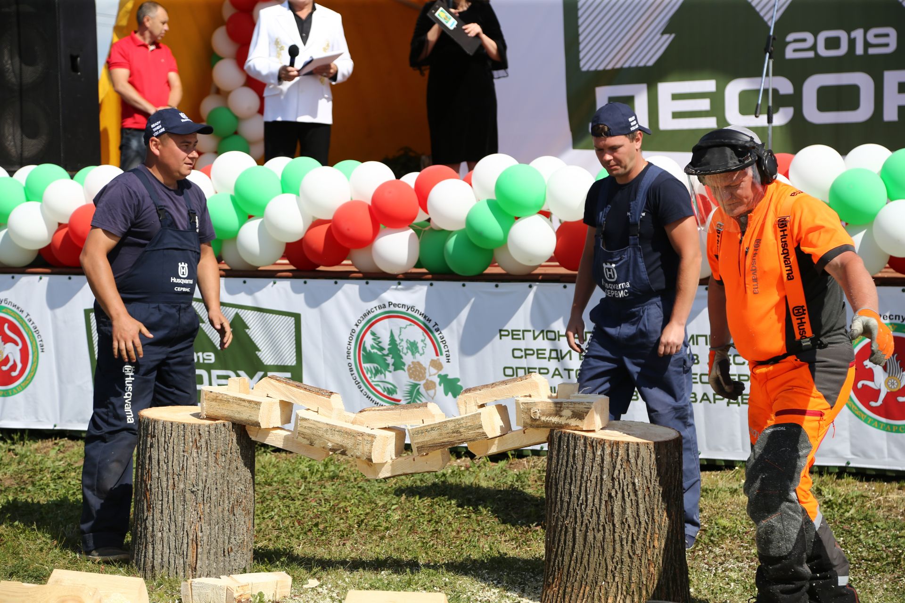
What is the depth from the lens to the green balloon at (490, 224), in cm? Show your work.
Opposite edges: (490, 198), (490, 249)
True size across the view ~ 29.5 cm
Size in pixels = 249 - 198 = 51 px
Focal length ~ 1980 px
Distance = focal length * true size / size in pixels = 1980 * 29.5 / 51 = 1145.3 cm
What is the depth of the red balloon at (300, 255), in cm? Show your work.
Opposite edges: (290, 242), (308, 270)
True size across the view ~ 21.7 cm
Size in pixels = sqrt((308 - 290)**2 + (270 - 242)**2) = 33 px
Distance = focal length * true size / size in pixels = 1980 * 21.7 / 33 = 1302.0 cm
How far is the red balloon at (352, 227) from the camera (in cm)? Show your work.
Opposite edges: (355, 200), (355, 249)
True size across the view ~ 30.0 cm
Size in pixels = 249 - 200 = 49 px
Distance = focal length * true size / size in pixels = 1980 * 30.0 / 49 = 1212.2 cm
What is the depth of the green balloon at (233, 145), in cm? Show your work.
Opposite edges: (217, 147), (249, 147)
True size across the view ~ 33.2 cm
Size in pixels = 249 - 217 = 32 px
Distance = focal length * true size / size in pixels = 1980 * 33.2 / 32 = 2054.2 cm
